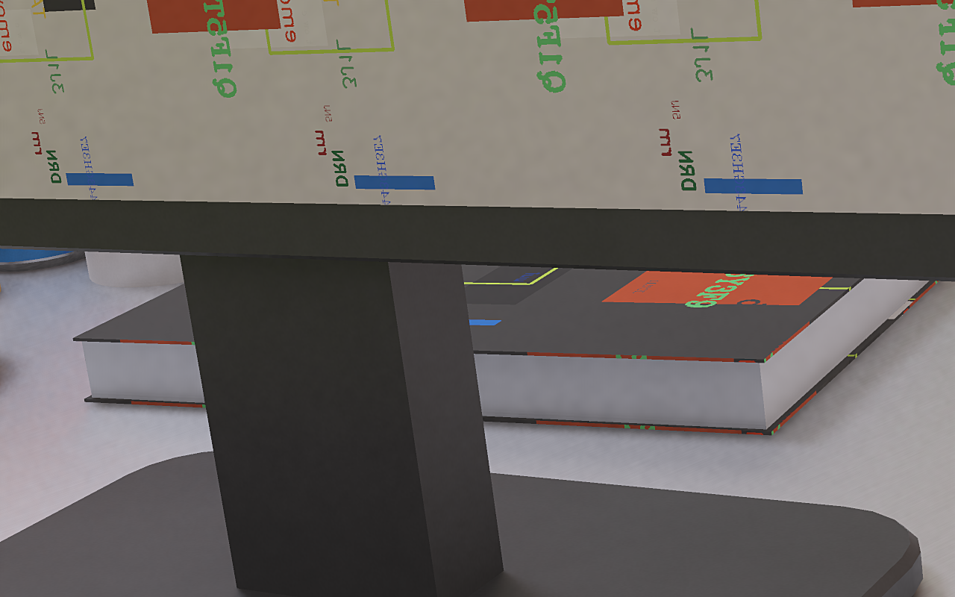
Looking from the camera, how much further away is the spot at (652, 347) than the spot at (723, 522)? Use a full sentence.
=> The distance from the camera to the spot at (652, 347) exceeds that to the spot at (723, 522) by 0.098 m.
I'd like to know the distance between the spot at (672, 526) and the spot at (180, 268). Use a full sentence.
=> As the crow flies, the spot at (672, 526) to the spot at (180, 268) is 0.361 m.
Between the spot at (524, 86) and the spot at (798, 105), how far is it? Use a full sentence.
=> Measured in 3D, the distance from the spot at (798, 105) to the spot at (524, 86) is 0.054 m.
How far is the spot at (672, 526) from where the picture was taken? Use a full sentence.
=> Along the camera's viewing axis, the spot at (672, 526) is 0.505 m out.
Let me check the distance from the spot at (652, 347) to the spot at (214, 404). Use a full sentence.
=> The spot at (652, 347) and the spot at (214, 404) sit about 0.152 m from each other.
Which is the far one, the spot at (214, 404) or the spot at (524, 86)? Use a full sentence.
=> Between the spot at (214, 404) and the spot at (524, 86), the greater distance from the camera belongs to the spot at (214, 404).
